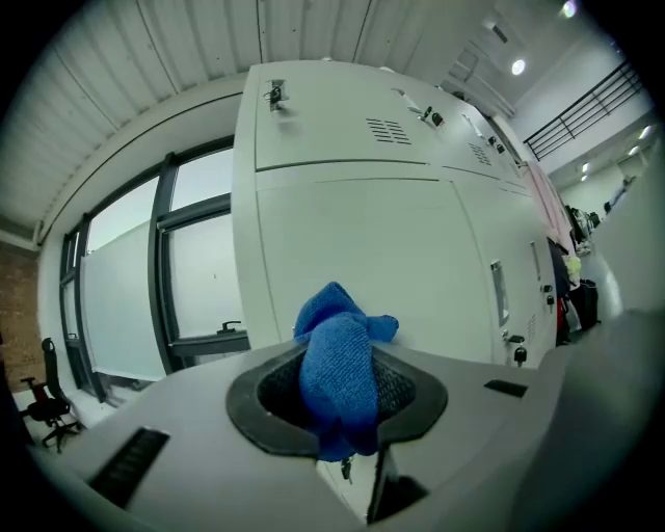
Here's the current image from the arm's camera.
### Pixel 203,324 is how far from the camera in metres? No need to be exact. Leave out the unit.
0.73

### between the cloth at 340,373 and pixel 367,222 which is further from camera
pixel 367,222

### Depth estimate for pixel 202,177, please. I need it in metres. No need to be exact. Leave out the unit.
0.88

